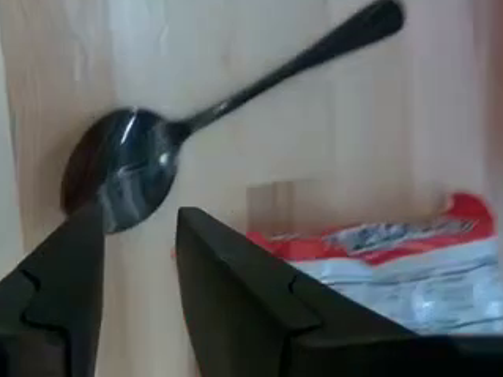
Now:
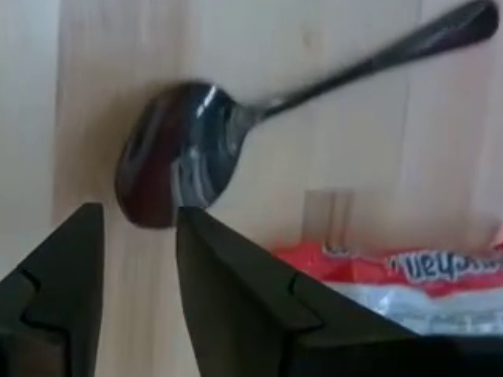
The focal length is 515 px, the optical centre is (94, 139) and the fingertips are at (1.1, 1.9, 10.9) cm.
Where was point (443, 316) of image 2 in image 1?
[380, 279]
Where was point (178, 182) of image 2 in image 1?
[108, 199]
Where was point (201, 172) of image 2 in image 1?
[132, 187]
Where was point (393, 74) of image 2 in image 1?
[313, 75]
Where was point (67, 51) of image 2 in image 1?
[15, 101]
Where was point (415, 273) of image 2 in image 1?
[354, 246]
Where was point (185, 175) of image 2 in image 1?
[115, 193]
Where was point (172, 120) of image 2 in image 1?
[109, 146]
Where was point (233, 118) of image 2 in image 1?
[162, 135]
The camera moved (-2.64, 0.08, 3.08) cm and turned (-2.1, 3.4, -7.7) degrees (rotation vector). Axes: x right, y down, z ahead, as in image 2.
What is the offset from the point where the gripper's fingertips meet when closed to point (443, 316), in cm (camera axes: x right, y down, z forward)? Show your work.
Match in image 1: (380, 279)
Lens distortion: small
Without the rotation = (380, 279) rotated by (2.1, -3.4, 7.7) degrees = (320, 289)
Disparity in x = 320 − 443 = -123 px
Pixels from centre = 320 − 94 = 226 px
Depth = (focal length × move right − pixels from centre × move ahead) / disparity = (515 × (-2.64) − 226 × 3.08) / (-123) = (-1359.6 − 696.08) / (-123) = -2055.68 / (-123) = 16.7 cm
Right of the camera ≈ 11.5 cm
Down from the camera ≈ 5.8 cm
Offset = (right, down, depth) − fingertips = (11.5, 5.8, 16.7) − (1.1, 1.9, 10.9) = (10.4, 3.9, 5.8) cm
If I closed now, would that point be between the fingertips? no
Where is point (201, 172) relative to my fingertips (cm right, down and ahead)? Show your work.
Match in image 1: (132, 187)
Lens distortion: small
Without the rotation = (132, 187) rotated by (2.1, -3.4, 7.7) degrees = (96, 171)
Disparity in x = 96 − 201 = -105 px
Pixels from centre = 96 − 94 = 2 px
Depth = (focal length × move right − pixels from centre × move ahead) / disparity = (515 × (-2.64) − 2 × 3.08) / (-105) = (-1359.6 − 6.16) / (-105) = -1365.76 / (-105) = 13.0 cm
Right of the camera = (x − centre x) × depth / focal length = (201 − 94) × 13.0 / 515 = 2.7 cm
Down from the camera = (y − centre y) × depth / focal length = (172 − 139) × 13.0 / 515 = 0.8 cm
Offset = (right, down, depth) − fingertips = (2.7, 0.8, 13.0) − (1.1, 1.9, 10.9) = (1.6, -1.1, 2.1) cm
If I closed now, would that point be between the fingertips? no
